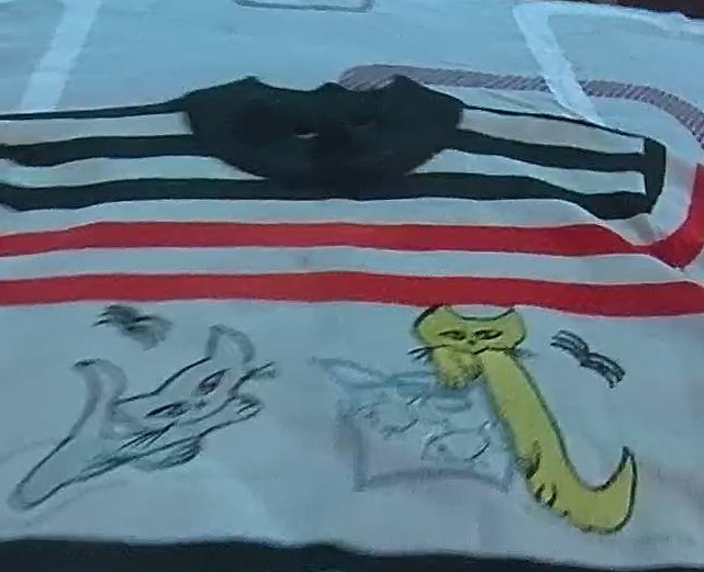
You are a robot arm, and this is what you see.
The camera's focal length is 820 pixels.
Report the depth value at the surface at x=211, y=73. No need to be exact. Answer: 497 millimeters
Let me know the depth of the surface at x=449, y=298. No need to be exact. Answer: 356 millimeters
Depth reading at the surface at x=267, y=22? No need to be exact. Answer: 559 millimeters
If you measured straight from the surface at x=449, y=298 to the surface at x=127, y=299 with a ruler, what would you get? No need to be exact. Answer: 138 millimeters
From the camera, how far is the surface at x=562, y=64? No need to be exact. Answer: 555 millimeters
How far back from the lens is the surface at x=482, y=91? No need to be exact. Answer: 508 millimeters
